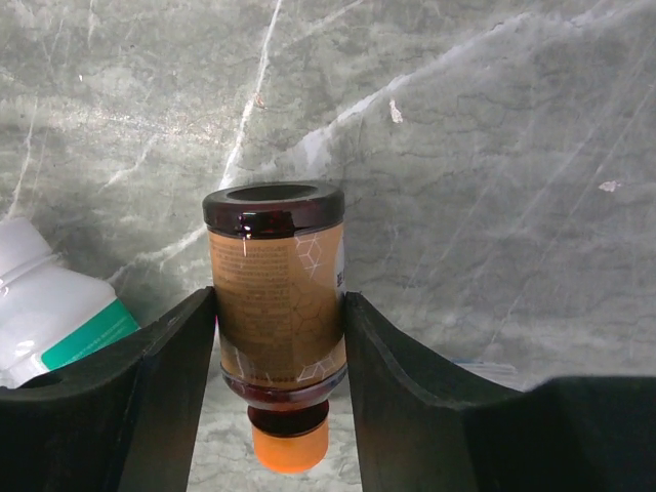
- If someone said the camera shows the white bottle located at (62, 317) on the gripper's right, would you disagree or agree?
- disagree
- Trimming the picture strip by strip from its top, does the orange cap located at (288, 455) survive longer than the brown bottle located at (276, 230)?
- yes
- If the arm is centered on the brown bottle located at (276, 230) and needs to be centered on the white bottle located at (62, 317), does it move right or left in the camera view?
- left
